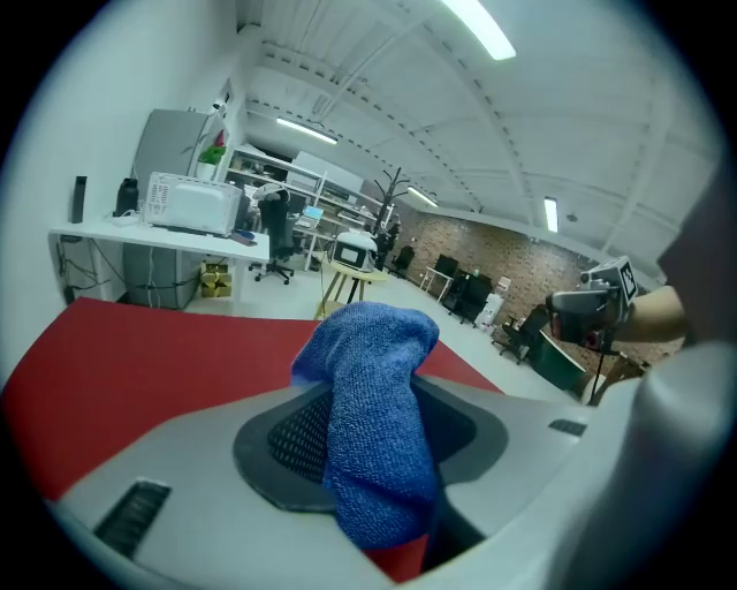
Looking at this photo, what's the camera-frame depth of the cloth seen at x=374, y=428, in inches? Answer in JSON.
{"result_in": 2.6}
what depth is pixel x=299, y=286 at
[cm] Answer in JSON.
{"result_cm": 239.5}
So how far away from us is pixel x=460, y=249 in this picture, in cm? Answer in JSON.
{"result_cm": 460.5}
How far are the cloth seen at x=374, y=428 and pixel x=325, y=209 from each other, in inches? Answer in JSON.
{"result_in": 166.3}
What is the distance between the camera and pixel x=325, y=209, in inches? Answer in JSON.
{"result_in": 144.7}
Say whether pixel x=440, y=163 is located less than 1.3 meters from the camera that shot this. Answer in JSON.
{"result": false}
